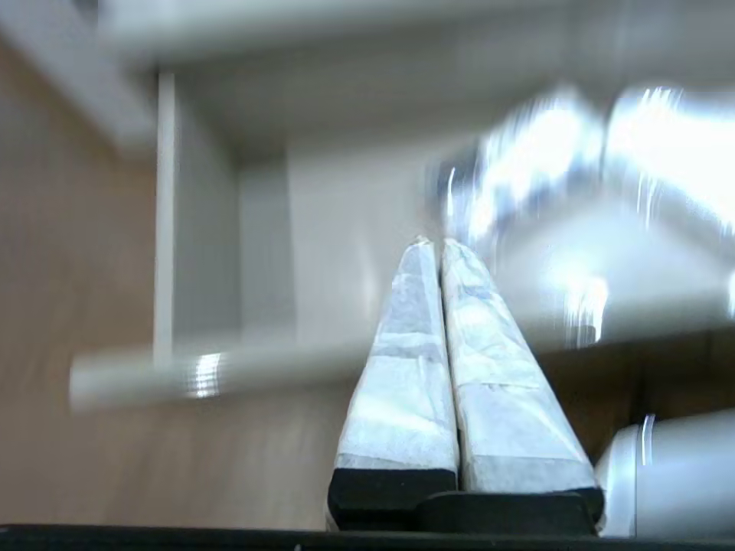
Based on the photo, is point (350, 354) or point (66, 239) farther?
point (66, 239)

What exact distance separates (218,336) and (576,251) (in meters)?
0.387

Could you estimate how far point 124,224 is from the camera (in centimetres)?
112.2

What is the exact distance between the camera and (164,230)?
434 mm

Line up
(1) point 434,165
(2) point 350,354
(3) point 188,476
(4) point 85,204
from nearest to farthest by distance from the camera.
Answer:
(2) point 350,354 < (1) point 434,165 < (3) point 188,476 < (4) point 85,204

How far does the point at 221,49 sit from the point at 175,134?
0.089m

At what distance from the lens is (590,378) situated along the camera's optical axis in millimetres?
860

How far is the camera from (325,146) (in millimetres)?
611

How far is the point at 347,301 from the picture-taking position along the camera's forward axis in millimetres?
555

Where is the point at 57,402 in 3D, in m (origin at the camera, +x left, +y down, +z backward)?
(0.599, 0.246, -0.993)

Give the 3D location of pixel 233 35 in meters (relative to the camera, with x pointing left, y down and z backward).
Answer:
(0.111, -0.202, -0.429)

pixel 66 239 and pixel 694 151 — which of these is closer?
pixel 694 151

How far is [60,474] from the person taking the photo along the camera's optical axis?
943mm

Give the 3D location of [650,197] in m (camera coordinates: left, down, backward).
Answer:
(-0.312, -0.086, -0.532)

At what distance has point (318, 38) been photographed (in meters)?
0.442

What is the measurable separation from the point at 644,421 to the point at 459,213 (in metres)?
0.570

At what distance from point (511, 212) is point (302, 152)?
0.266 metres

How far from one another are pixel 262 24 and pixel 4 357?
975 mm

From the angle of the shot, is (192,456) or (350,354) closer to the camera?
(350,354)

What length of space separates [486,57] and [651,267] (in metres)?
0.282

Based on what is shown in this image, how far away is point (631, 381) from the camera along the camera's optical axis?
848 mm

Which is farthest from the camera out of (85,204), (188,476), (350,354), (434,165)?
(85,204)

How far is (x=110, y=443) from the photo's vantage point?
37.18 inches
